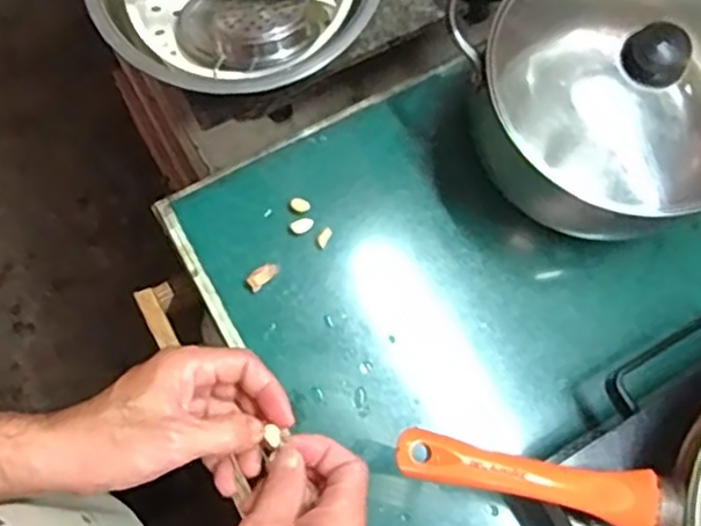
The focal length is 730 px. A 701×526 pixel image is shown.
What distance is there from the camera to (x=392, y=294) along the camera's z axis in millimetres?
628

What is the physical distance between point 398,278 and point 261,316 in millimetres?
121

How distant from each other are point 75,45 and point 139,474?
4.705ft

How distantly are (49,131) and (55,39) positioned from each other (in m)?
0.215

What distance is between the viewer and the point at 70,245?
4.839 feet

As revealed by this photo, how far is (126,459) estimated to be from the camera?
14.91 inches

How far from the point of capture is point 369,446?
23.62 inches

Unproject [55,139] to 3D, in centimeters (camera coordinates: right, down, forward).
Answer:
(-65.6, -27.2, 154.8)

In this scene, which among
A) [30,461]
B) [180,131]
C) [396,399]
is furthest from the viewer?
[180,131]

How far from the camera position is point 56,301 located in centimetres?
143.8

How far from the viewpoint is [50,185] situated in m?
1.520

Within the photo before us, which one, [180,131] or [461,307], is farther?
[180,131]

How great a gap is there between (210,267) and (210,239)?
0.025 metres

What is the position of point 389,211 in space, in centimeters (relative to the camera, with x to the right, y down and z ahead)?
(3.0, -4.4, 64.0)

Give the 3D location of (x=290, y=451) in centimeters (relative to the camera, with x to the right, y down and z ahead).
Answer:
(-3.7, 10.9, 42.1)

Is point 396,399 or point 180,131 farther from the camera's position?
point 180,131

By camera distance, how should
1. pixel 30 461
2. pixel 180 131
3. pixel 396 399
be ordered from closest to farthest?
pixel 30 461 < pixel 396 399 < pixel 180 131

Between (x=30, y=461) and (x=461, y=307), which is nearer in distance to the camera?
(x=30, y=461)

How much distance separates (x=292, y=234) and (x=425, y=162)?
0.437 feet

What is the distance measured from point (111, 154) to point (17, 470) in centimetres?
125.3

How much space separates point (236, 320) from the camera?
610mm

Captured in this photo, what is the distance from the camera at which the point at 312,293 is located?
619 mm

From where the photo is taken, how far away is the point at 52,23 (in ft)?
5.212
